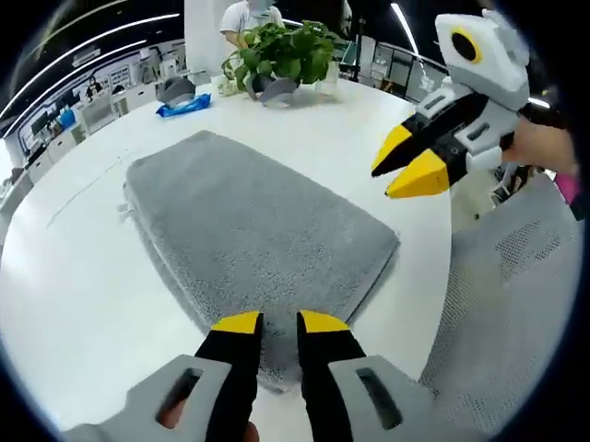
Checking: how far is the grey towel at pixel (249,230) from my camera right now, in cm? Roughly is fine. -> Looks like 17 cm.
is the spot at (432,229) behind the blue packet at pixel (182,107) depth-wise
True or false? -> false
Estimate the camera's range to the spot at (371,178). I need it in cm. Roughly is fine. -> Depth: 27 cm.
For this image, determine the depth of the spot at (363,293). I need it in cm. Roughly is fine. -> Approximately 14 cm.
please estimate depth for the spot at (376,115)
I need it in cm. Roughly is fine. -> The depth is 53 cm.
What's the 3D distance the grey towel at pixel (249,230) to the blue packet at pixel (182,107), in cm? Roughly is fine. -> It comes to 51 cm.
